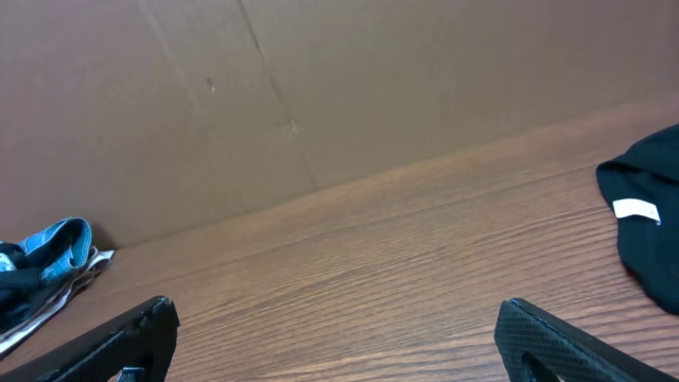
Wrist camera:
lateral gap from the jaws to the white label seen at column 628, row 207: right 285 millimetres
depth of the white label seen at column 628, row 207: 334 millimetres
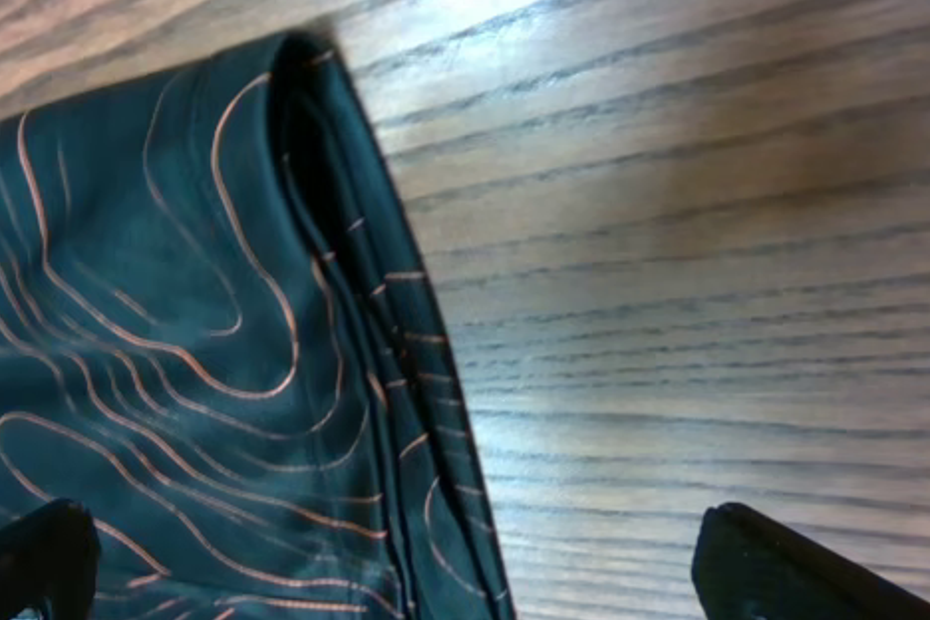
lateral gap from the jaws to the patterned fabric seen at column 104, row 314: left 78 millimetres
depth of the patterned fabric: 171 millimetres
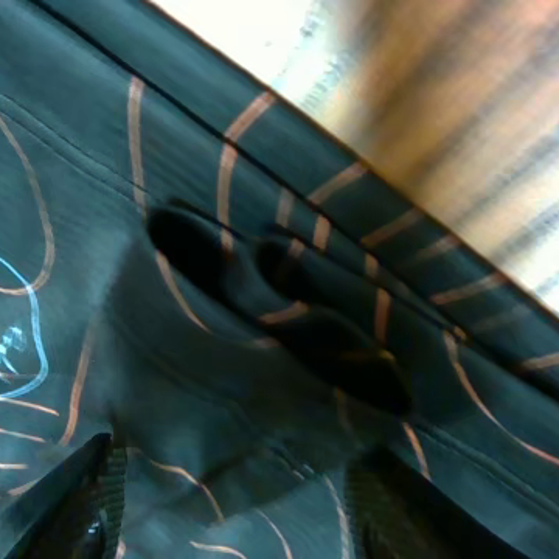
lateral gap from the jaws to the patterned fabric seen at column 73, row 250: left 29 millimetres
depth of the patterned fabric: 91 millimetres
